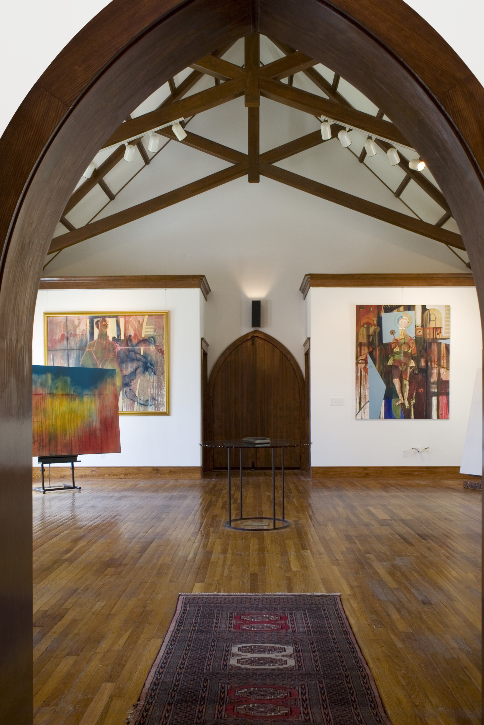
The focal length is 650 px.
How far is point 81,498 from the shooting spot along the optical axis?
8.65 metres

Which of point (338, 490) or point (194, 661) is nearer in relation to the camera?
point (194, 661)

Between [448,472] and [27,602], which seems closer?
[27,602]

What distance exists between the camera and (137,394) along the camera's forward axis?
1046 centimetres

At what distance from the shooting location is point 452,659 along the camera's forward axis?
321 cm

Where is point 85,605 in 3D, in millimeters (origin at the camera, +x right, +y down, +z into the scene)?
(-965, 1501, 4125)

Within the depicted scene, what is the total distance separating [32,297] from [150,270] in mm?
9487

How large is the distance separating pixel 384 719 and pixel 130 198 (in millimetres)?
10380

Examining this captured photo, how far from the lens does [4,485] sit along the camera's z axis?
231 cm

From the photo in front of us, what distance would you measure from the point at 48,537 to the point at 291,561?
2439 mm

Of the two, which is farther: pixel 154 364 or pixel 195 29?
pixel 154 364

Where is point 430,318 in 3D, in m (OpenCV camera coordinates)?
(3.02, -0.70, 10.39)

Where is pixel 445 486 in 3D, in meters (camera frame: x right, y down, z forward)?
(2.95, 1.79, 9.47)

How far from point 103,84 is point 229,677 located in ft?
8.42

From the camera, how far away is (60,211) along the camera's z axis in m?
2.67

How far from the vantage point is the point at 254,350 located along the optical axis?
12.1 m

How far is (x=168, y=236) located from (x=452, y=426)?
5985mm

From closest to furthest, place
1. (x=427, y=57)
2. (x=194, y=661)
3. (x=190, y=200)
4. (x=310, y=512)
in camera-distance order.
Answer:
(x=427, y=57) → (x=194, y=661) → (x=310, y=512) → (x=190, y=200)

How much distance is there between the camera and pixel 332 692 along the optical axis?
2853mm

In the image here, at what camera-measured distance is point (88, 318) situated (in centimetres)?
1049

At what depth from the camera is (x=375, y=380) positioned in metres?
10.3

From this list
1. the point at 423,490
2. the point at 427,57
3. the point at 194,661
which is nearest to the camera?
the point at 427,57

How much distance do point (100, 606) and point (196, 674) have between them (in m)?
1.23
